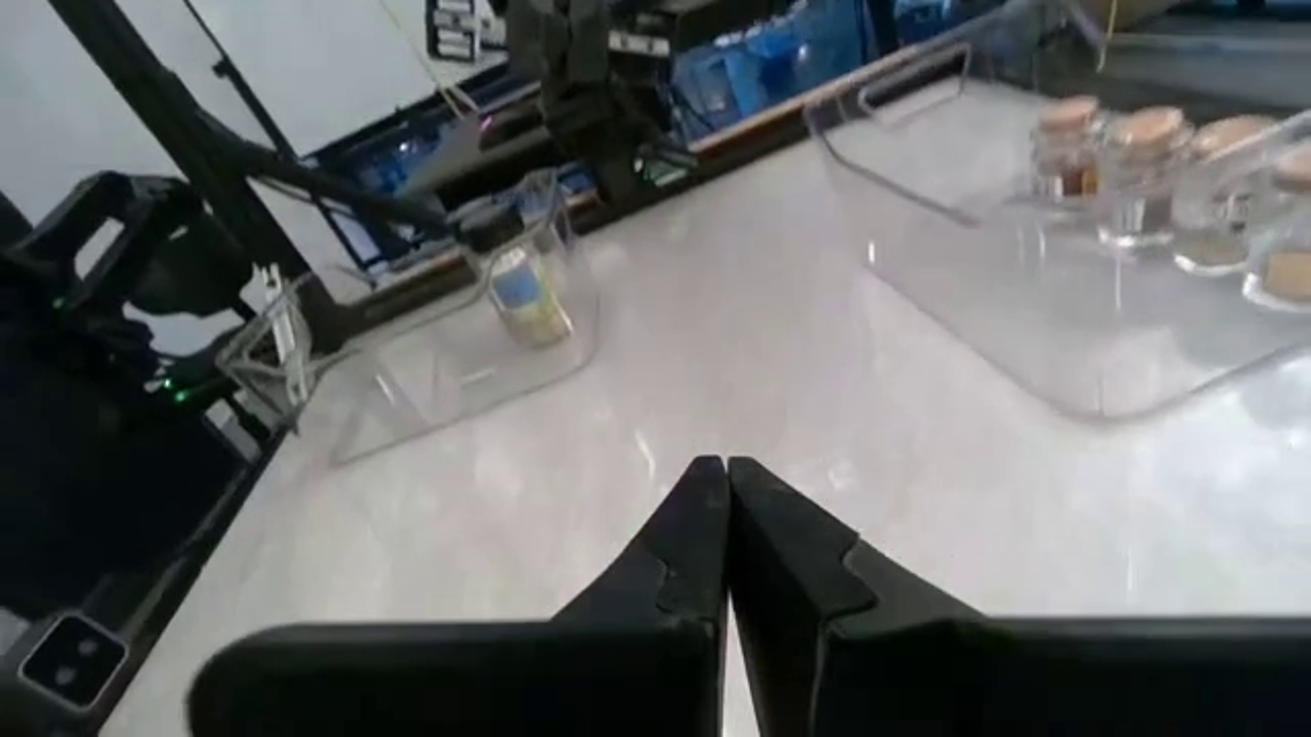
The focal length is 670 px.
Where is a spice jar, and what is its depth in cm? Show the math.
Position in the image: (1068, 125)
Edge pixels: (1065, 99), (1065, 199)
Apparent size = 199 - 99 = 100 px
Real size ≈ 5.5 cm
Depth = focal length × real size / apparent size = 670 × 5.5 / 100 = 36.9 cm
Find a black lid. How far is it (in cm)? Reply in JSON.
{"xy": [488, 226], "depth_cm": 48.7}
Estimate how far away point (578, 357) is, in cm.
49.9
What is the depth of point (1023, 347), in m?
0.324
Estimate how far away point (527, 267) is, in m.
0.492
